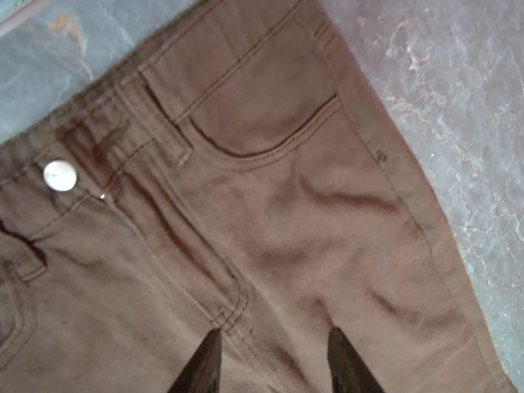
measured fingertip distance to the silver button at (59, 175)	152 mm
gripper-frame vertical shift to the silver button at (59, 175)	up by 38 mm
